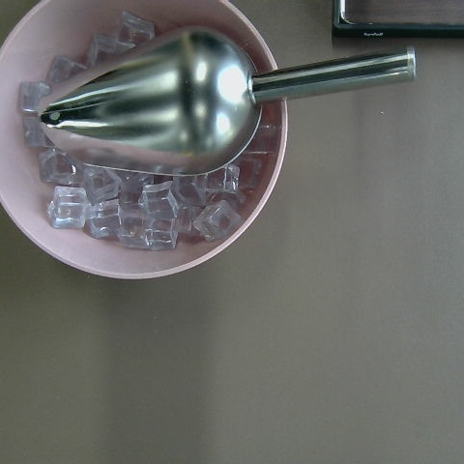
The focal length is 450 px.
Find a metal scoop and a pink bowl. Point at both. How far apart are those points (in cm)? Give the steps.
Metal scoop: pixel (172, 108), depth ≈ 27.5 cm
Pink bowl: pixel (59, 26), depth ≈ 30.9 cm
Offset across the image ≈ 10.8 cm
Depth offset = 30.9 - 27.5 = 3.4 cm
Straight-line distance = √(offset across the image² + depth offset²) = √(10.8² + 3.4²) = 11.3 cm
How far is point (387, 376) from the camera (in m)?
0.381
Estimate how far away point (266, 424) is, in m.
0.383
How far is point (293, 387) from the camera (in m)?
0.383
